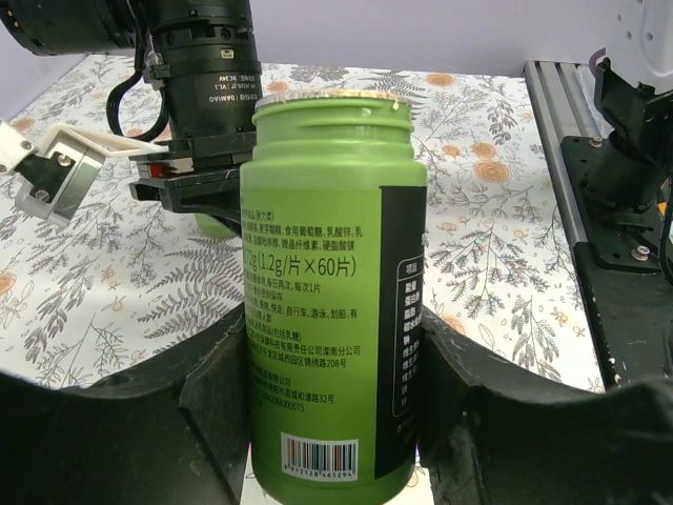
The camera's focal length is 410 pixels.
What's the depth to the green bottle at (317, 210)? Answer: About 8.8 cm.
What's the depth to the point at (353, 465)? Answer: About 9.8 cm.
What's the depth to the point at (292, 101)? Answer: About 9.0 cm.
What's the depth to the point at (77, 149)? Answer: About 19.1 cm.
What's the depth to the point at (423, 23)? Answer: About 61.1 cm.
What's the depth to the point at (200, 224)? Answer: About 40.5 cm.
